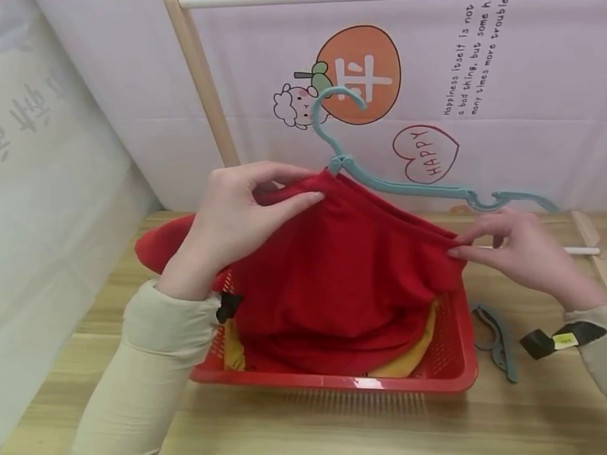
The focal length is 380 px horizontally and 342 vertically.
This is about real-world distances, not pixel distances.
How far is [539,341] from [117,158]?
2.376 ft

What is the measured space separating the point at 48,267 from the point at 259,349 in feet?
1.109

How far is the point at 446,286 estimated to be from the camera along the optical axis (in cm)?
45.0

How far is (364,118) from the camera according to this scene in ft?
1.942

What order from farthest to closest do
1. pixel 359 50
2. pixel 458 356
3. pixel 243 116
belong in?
pixel 243 116
pixel 359 50
pixel 458 356

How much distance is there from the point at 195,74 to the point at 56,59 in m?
0.288

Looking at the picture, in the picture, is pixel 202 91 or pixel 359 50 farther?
pixel 359 50

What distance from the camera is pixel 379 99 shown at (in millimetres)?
560

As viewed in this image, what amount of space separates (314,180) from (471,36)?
0.330m

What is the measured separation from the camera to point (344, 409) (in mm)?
503

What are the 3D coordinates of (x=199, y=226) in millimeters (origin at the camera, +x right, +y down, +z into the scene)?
(-89, -1, 336)

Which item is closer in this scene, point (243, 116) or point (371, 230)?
point (371, 230)

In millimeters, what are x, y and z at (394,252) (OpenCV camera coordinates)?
(102, 31, 415)

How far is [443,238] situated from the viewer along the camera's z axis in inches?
16.73

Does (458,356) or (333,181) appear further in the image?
(458,356)

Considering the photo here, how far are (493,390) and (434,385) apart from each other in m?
0.114

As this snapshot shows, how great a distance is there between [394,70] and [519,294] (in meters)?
0.456

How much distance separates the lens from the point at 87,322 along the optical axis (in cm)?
65.3

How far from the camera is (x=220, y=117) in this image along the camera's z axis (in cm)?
49.6

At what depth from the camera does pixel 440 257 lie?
429mm

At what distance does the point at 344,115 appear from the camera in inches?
23.32

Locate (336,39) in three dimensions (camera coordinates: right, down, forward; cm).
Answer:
(4.5, -28.2, 50.0)

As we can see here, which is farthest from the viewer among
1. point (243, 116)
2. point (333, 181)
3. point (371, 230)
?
point (243, 116)
